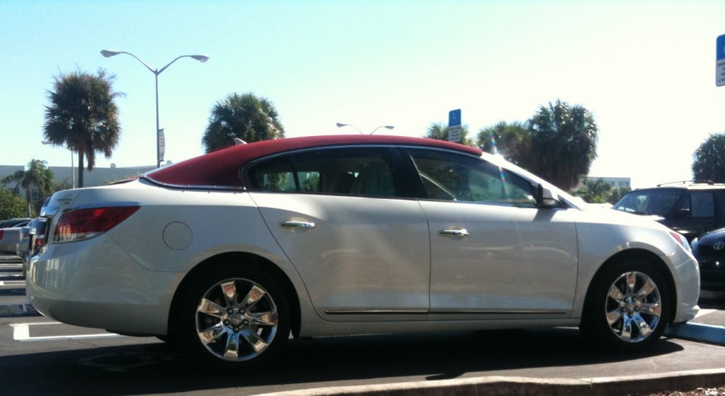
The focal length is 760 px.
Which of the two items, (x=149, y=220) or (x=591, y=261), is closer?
(x=149, y=220)

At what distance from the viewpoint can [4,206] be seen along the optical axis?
2351 inches

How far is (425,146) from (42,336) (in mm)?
3781

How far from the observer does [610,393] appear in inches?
170

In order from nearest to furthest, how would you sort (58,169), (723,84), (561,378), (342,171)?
(561,378)
(342,171)
(723,84)
(58,169)

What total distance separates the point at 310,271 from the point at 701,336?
347cm

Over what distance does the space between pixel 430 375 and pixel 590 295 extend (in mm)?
1524

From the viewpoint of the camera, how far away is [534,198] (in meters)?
5.59

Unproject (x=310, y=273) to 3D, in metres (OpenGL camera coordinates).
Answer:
(-0.33, -0.48, -4.87)

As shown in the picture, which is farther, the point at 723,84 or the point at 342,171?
the point at 723,84

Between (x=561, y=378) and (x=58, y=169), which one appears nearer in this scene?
(x=561, y=378)

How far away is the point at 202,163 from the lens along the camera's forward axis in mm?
5023

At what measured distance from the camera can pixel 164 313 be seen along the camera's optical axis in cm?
459

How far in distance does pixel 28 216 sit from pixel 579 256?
62387mm

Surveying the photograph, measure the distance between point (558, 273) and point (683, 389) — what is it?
1.23 metres

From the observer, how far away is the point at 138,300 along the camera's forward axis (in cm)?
455

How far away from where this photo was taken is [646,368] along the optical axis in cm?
520

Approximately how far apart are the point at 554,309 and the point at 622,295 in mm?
603

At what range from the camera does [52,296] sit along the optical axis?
180 inches

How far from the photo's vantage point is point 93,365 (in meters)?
5.20

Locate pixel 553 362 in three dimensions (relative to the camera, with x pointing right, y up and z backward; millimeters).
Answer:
(1350, -1162, -5379)

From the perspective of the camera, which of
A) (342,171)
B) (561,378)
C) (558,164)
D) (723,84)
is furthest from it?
(558,164)

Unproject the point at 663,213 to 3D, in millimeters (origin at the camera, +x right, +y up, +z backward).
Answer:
(4970, -257, -12547)
